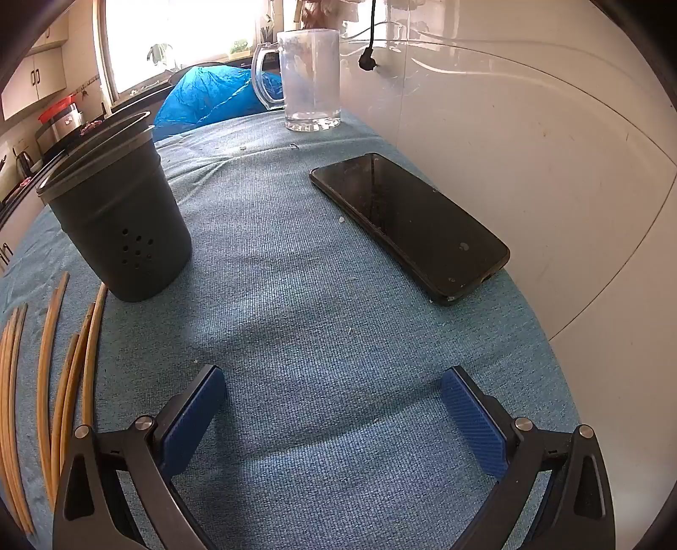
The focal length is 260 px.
Please give distance of the spot at (337,251) from the spot at (194,116). Measure in centimeters. 66.6 centimeters.
Please give distance of the spot at (374,169) from the spot at (465,419). Measure in centimeters. 20.1 centimeters.
Please give distance of the spot at (334,468) from the spot at (191,303). Measure in centimeters. 11.6 centimeters.
The spot at (334,468) is how far from the camera in centimeters? 8.8 centimeters.
What's the distance from my viewpoint to the spot at (337,251) in centimeters? 16.0 centimeters.
